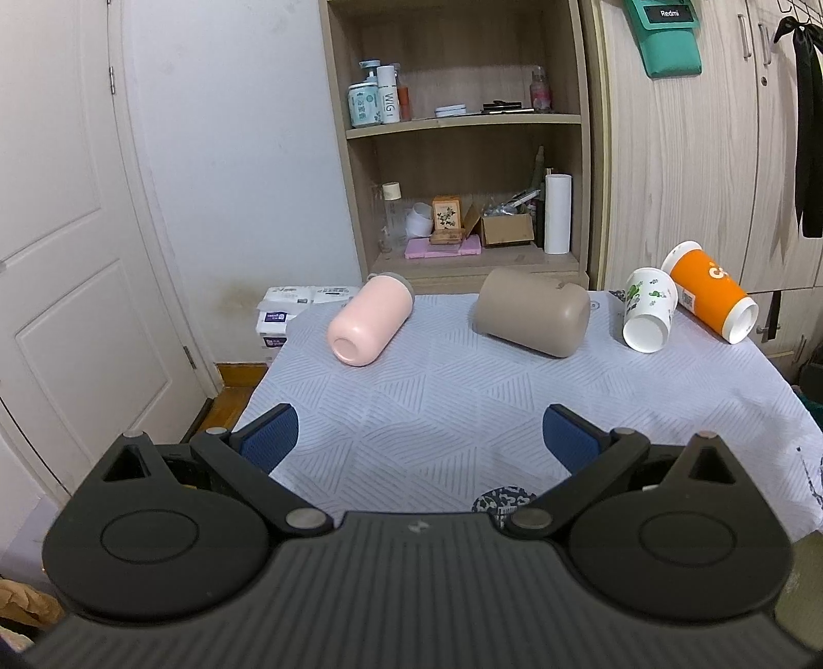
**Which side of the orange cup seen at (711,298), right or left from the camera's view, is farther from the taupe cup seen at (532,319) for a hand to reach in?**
right

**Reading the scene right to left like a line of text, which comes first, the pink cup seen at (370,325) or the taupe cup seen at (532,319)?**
the taupe cup

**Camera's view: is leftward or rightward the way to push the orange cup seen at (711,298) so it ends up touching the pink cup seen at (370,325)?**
leftward

